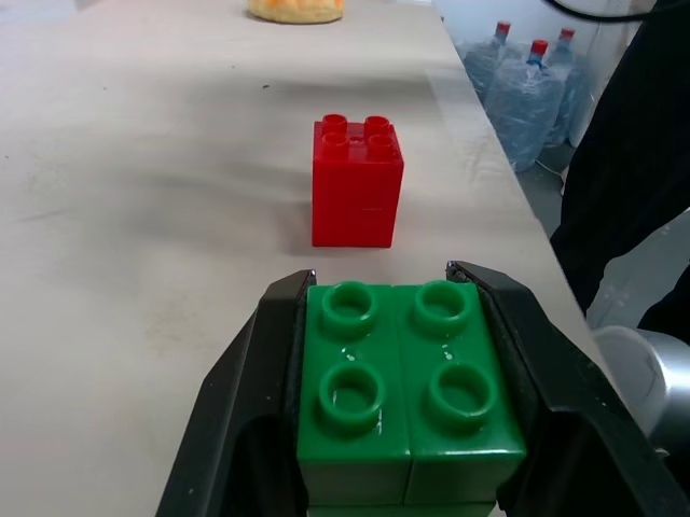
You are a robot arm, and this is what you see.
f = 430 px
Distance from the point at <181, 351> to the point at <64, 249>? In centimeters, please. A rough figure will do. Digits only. 7
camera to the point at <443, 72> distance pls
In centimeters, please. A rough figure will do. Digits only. 33
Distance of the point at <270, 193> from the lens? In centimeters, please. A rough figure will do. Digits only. 19
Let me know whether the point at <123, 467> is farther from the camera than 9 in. nope
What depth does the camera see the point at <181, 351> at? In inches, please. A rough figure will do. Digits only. 5
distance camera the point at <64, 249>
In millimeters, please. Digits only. 154
